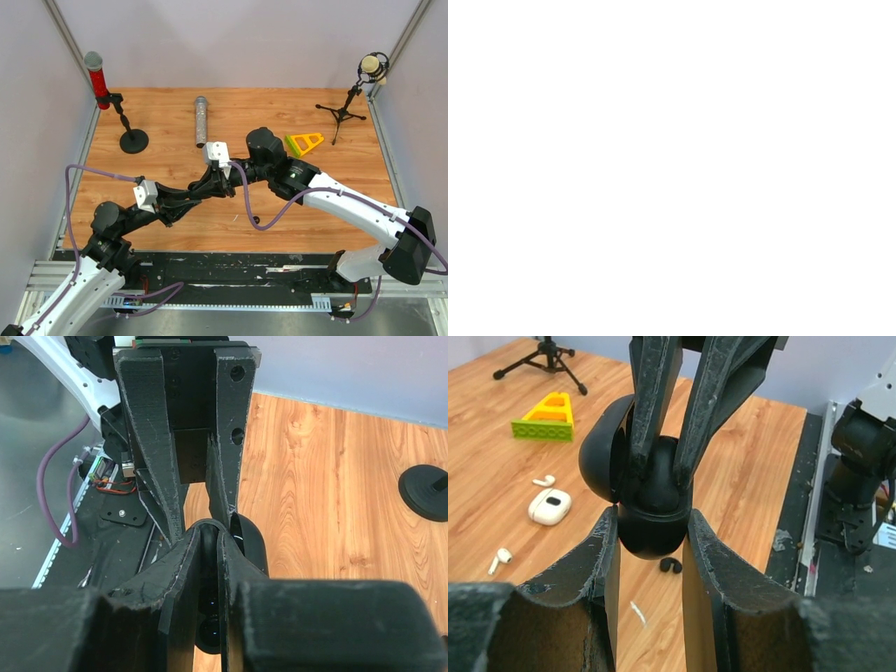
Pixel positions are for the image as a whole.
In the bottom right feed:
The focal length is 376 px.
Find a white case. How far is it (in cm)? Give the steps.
Location: (550, 507)
Opposite edges: (537, 523), (561, 490)
Size in pixels = √((561 − 537)² + (523 − 490)²) = 41 px
Physical size ≈ 5.1 cm
Depth = focal length × physical size ÷ size in pixels = 376 × 5.1 ÷ 41 = 46.8 cm
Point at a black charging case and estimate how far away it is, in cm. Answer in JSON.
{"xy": [652, 517], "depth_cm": 11.3}
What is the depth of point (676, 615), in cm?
39.2
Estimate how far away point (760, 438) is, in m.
0.661
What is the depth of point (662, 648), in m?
0.364
